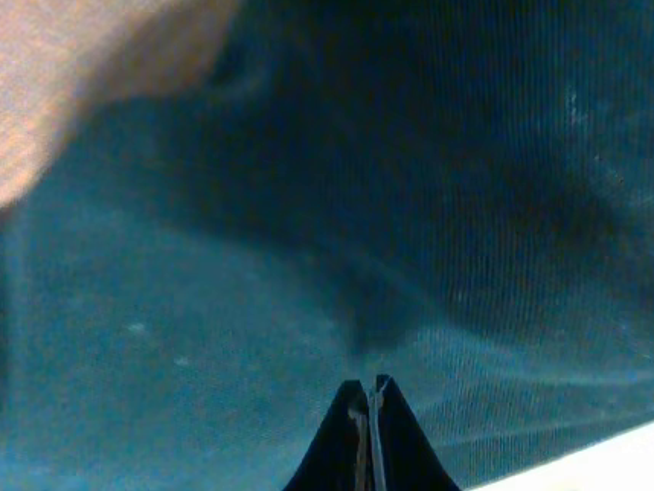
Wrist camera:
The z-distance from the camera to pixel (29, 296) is 149 millimetres.
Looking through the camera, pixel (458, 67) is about 97 millimetres away.
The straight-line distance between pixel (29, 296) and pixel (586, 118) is 154 millimetres.
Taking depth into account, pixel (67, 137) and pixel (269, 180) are 53 millimetres apart.
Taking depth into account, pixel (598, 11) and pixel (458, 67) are 27 millimetres apart.
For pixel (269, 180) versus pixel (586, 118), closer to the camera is pixel (586, 118).
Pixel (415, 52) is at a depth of 97 millimetres.
